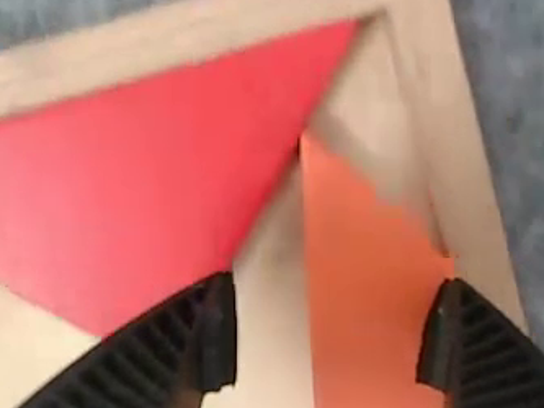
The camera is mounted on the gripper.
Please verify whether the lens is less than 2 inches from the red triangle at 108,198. No.
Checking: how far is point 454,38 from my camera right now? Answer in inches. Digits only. 4.8
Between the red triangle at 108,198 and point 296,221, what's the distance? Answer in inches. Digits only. 1.3
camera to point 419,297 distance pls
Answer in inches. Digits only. 5.1
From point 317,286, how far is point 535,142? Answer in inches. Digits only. 1.8
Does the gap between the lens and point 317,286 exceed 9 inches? No.
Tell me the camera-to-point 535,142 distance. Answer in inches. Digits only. 5.1
